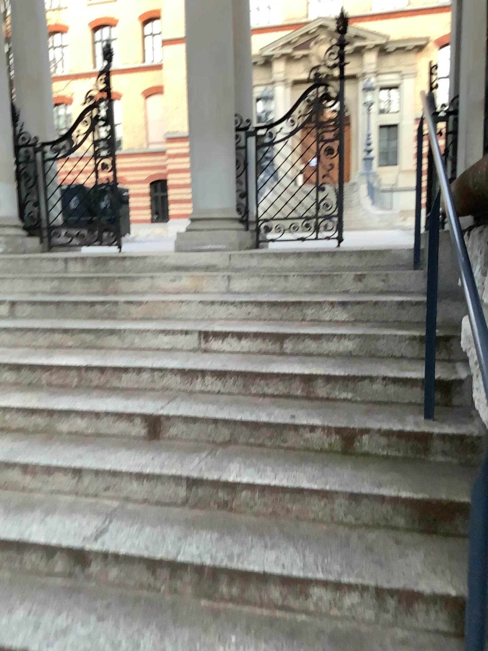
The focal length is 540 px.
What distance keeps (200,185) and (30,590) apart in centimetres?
337

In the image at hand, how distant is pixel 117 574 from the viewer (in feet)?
6.16

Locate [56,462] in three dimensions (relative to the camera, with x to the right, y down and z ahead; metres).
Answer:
(-0.81, 0.62, 2.33)

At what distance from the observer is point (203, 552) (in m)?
1.88

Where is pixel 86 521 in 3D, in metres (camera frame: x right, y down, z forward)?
(-0.60, 0.77, 2.06)

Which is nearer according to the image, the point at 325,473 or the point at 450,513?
the point at 450,513

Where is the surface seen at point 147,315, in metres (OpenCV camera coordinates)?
(-0.62, -0.02, 3.51)

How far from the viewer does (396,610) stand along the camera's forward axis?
166 centimetres

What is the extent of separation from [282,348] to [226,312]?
0.54 m

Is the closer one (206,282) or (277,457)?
(277,457)

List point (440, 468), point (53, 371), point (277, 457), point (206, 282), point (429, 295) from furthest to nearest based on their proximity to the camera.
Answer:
point (206, 282) > point (53, 371) > point (429, 295) > point (277, 457) > point (440, 468)

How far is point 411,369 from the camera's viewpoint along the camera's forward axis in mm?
2717

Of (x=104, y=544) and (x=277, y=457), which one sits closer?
(x=104, y=544)

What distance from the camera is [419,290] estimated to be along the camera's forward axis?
11.0ft

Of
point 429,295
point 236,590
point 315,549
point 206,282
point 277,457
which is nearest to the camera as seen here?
point 236,590

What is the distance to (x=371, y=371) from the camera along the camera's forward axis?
2734 millimetres

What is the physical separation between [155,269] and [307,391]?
5.90ft

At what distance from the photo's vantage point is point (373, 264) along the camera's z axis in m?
3.69

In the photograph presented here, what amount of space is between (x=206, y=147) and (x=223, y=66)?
0.69 meters

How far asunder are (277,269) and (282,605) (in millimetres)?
2406

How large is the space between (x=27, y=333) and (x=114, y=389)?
998 millimetres

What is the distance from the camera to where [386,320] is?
3123 millimetres

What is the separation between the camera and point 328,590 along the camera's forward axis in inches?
67.8
